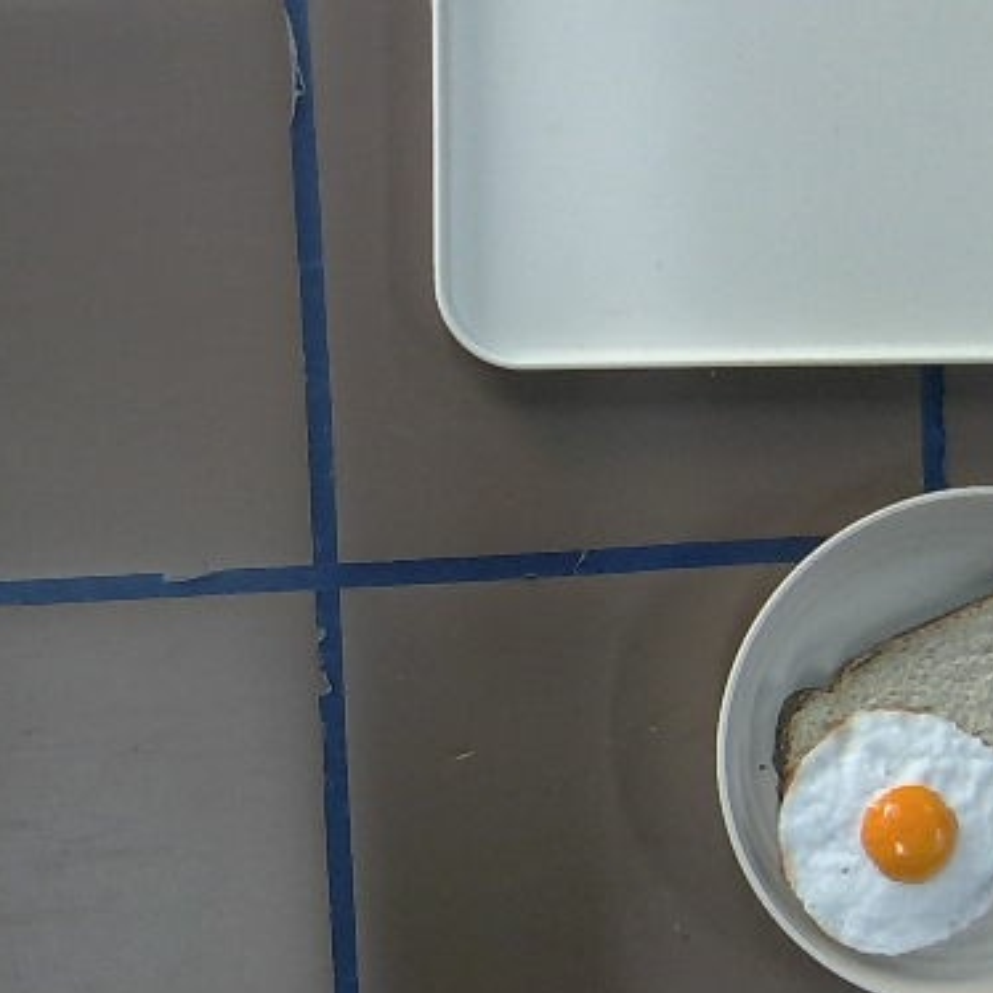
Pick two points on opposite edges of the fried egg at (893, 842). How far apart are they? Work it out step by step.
True size ≈ 9.3 cm
Endpoints: (847, 944), (949, 720)
Size in pixels = √((949 − 847)² + (944 − 720)²) = 246 px
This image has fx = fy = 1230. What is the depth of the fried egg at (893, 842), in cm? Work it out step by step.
Depth = focal length × true size / size in pixels = 1230 × 9.3 / 246 = 46.5 cm
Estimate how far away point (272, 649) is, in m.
0.49
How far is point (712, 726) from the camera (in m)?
0.49
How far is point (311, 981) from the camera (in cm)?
49.5
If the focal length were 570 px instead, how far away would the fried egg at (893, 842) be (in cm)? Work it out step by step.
Depth = focal length × true size / size in pixels = 570 × 9.3 / 246 = 21.5 cm
